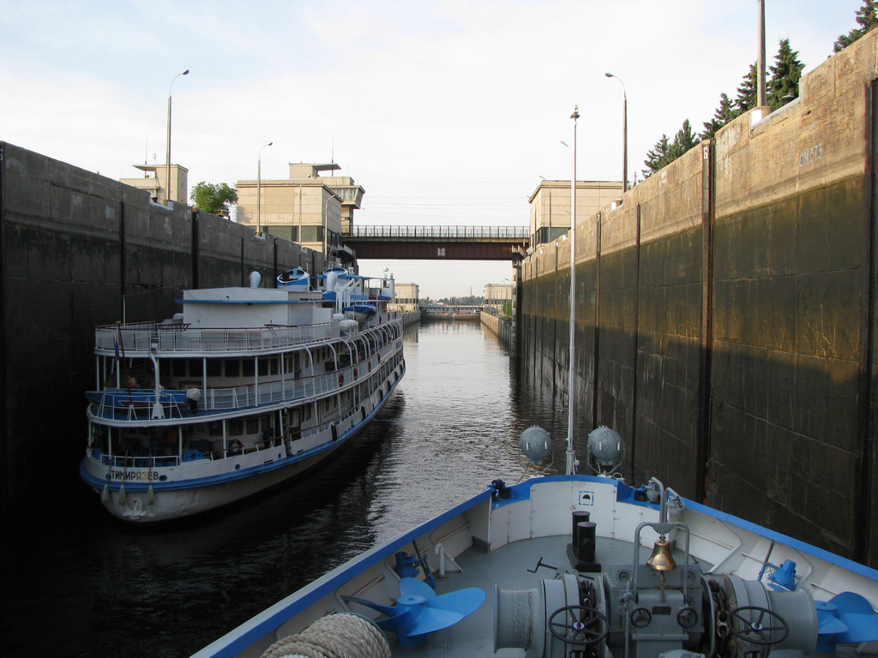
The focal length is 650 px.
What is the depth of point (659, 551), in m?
5.957
